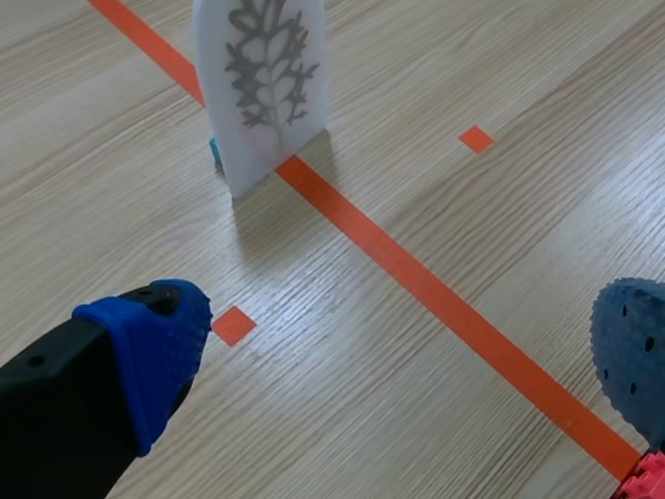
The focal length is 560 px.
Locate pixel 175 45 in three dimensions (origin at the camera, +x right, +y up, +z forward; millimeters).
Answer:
(-124, 162, 461)

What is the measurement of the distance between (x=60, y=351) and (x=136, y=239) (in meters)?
0.294

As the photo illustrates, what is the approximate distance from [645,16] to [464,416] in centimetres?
39.3

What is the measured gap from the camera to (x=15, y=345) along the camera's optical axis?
0.327 m

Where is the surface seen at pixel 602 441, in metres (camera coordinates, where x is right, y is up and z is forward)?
(0.146, -0.103, 0.290)

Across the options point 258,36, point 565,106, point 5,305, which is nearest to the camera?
point 258,36

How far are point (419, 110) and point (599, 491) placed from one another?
0.279 meters

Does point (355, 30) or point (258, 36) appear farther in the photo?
point (355, 30)

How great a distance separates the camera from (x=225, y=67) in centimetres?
30.4

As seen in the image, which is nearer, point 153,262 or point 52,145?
point 153,262

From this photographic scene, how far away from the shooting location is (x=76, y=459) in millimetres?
82

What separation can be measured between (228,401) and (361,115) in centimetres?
22.7

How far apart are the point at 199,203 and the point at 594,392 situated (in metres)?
0.269

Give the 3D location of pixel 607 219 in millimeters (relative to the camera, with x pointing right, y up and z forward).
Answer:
(182, 20, 366)

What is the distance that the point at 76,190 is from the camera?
384 mm

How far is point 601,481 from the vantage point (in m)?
0.280

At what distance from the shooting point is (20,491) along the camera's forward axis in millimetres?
72

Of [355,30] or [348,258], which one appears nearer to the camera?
[348,258]

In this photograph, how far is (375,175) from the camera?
1.273ft

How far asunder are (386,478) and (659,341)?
0.717 ft

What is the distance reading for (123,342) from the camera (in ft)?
0.294

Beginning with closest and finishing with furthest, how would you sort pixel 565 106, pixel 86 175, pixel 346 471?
pixel 346 471
pixel 86 175
pixel 565 106

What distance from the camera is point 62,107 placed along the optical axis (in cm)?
42.5
